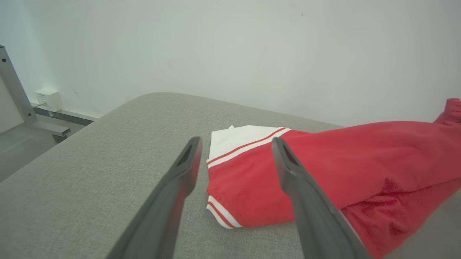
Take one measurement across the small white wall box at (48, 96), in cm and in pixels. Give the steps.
True span ~ 10.9 cm
Edges: (45, 88), (53, 111)
Span in pixels = sqrt((53 - 45)**2 + (111 - 88)**2) = 24 px
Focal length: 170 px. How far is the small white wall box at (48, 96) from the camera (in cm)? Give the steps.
Distance = focal length * true span / span in pixels = 170 * 10.9 / 24 = 77.2 cm
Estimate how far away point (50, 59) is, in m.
0.69
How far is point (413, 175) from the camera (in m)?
0.21
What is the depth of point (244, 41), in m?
0.56
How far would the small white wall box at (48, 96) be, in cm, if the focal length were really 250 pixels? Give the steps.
Distance = focal length * true span / span in pixels = 250 * 10.9 / 24 = 113.5 cm
